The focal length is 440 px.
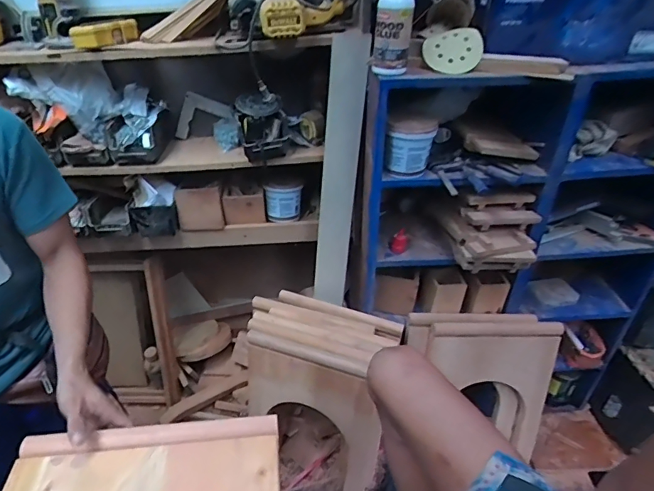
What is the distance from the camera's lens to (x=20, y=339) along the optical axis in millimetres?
767

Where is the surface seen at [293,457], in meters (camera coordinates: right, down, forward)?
(-0.116, 0.714, 1.489)

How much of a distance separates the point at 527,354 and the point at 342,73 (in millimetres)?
922

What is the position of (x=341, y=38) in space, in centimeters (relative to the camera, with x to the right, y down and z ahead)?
(3.1, -46.8, 101.3)

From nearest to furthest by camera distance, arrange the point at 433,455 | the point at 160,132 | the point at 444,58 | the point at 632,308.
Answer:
1. the point at 433,455
2. the point at 444,58
3. the point at 160,132
4. the point at 632,308

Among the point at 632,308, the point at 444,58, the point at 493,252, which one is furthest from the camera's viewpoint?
the point at 632,308

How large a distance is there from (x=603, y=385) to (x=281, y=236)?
3.799ft

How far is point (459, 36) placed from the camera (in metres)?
0.963

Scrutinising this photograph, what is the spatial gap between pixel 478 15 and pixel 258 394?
113.4 centimetres

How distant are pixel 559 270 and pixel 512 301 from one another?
174 millimetres

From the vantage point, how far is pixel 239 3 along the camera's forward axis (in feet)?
3.106

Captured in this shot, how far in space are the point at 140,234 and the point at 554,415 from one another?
5.032 feet

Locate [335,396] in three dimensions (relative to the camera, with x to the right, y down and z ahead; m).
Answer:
(0.019, 0.401, 1.192)

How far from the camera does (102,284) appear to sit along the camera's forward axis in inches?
59.28

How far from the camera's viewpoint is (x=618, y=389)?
148.0 cm

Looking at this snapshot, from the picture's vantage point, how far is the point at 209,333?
170.8cm

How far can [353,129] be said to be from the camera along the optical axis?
1116 millimetres

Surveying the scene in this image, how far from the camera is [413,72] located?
93.8 centimetres

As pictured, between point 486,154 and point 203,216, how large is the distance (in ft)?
2.573

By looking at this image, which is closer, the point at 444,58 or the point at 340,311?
the point at 444,58

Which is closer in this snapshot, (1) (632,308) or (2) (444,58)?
(2) (444,58)

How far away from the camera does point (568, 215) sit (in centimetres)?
125.6
